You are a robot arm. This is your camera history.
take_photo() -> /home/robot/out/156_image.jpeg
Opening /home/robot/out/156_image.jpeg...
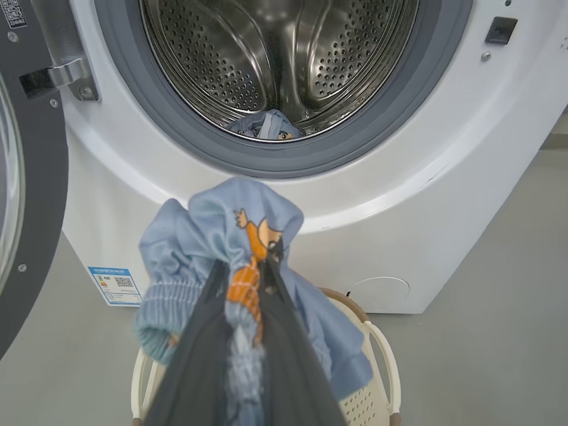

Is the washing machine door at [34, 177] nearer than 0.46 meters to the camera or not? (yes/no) yes
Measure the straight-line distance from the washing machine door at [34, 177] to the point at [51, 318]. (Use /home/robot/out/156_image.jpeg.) 0.384 meters
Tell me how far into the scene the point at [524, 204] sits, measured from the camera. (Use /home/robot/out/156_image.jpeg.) 0.822 meters
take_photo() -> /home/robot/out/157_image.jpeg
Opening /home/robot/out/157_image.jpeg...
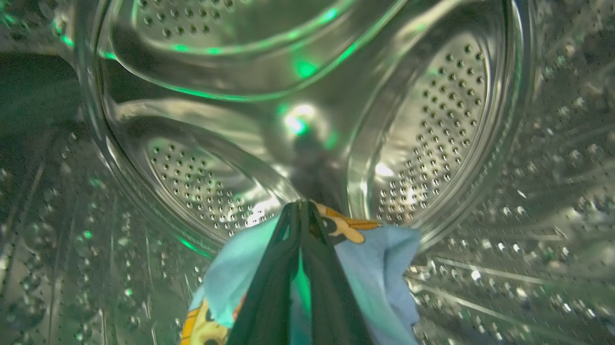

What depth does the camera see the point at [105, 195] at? 0.251 meters
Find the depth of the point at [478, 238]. 0.264 meters
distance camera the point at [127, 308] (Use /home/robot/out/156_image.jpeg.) 0.497 meters
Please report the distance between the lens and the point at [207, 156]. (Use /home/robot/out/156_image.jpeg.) 0.321 meters
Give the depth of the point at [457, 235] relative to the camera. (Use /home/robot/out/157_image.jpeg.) 0.279 meters
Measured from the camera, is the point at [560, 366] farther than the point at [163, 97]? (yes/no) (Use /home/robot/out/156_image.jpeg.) yes
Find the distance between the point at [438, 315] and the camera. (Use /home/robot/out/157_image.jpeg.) 0.258 meters
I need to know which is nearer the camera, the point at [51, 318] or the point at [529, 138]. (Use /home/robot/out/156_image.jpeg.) the point at [529, 138]
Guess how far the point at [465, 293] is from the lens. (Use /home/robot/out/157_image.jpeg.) 0.253 meters
